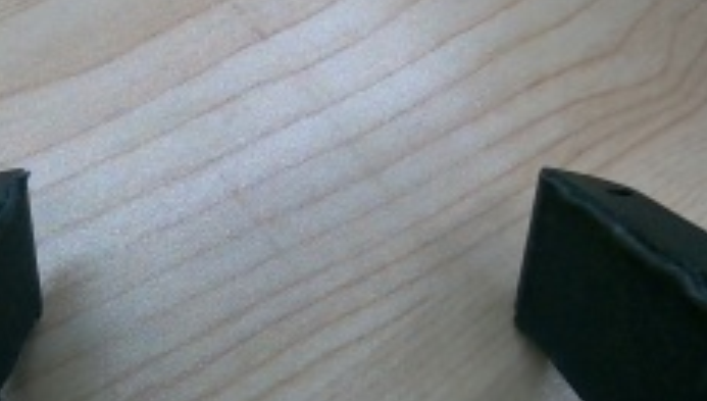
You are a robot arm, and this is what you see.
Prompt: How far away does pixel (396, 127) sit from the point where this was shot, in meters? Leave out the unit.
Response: 0.119

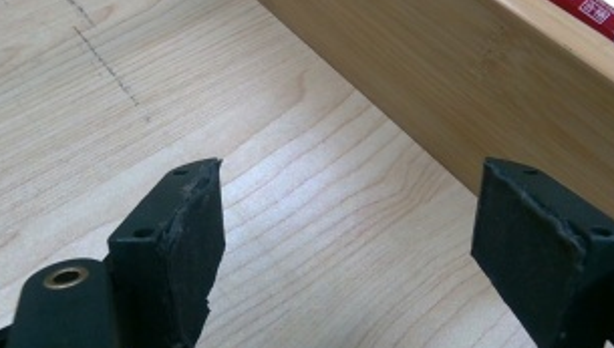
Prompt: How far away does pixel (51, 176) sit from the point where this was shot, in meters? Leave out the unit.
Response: 0.174

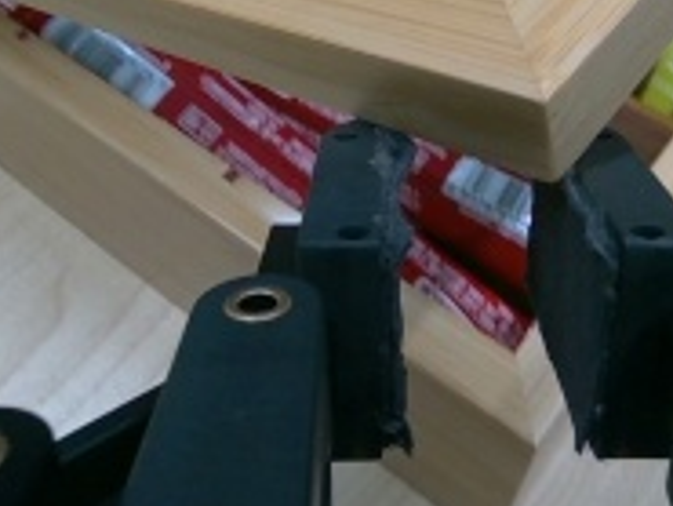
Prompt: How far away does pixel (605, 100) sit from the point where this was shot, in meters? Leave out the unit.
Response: 0.095

